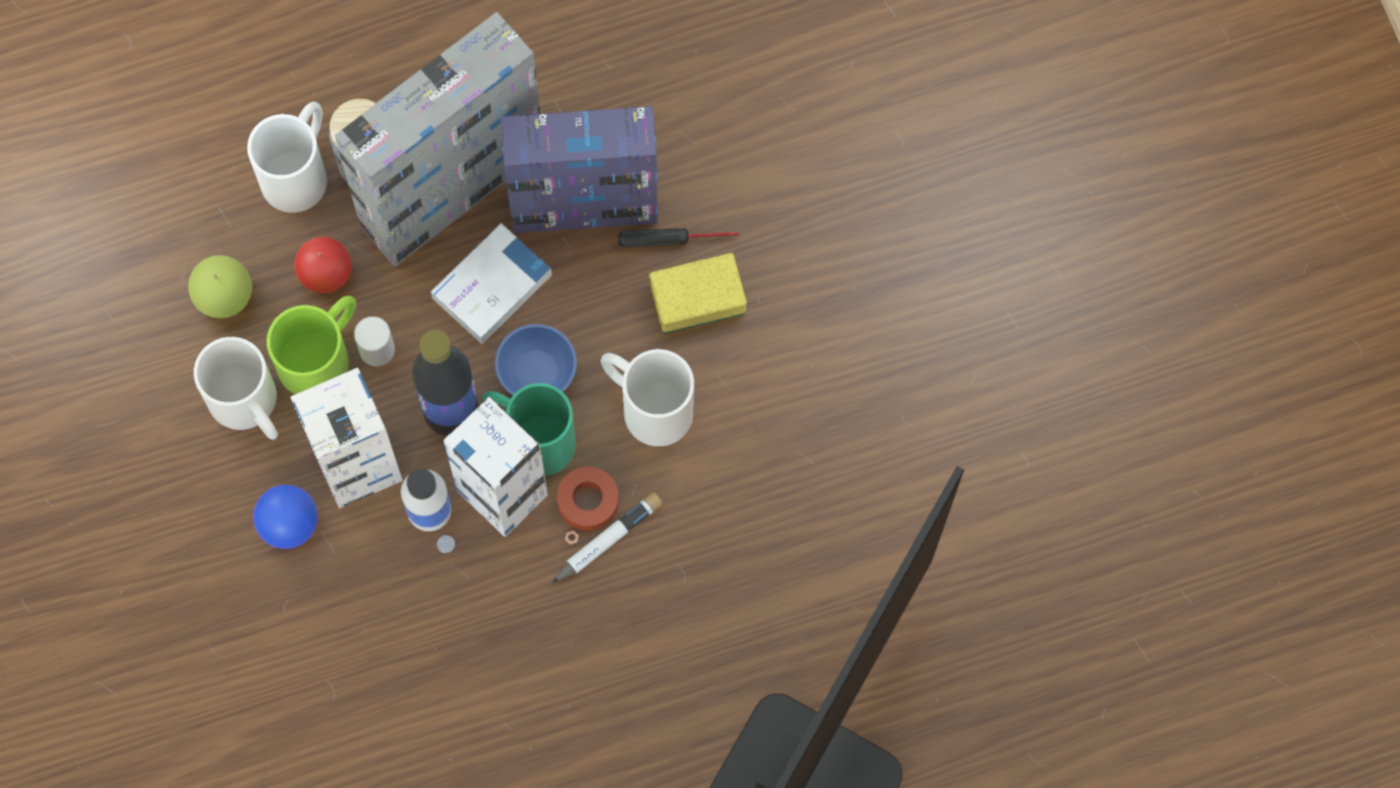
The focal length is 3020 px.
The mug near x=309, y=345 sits 3.25 m from the camera.
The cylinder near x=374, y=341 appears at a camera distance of 3.20 m.
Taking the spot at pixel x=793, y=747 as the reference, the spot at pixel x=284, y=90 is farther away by 0.49 m.
